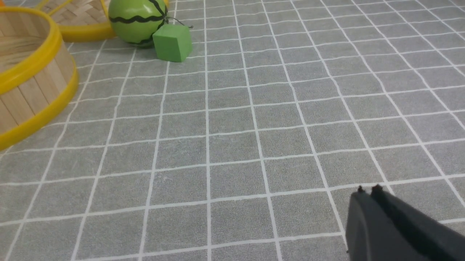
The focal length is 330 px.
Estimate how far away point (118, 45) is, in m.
0.46
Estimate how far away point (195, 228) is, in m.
0.25
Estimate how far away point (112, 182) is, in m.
0.28
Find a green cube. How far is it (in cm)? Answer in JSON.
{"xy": [172, 42], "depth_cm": 40.7}
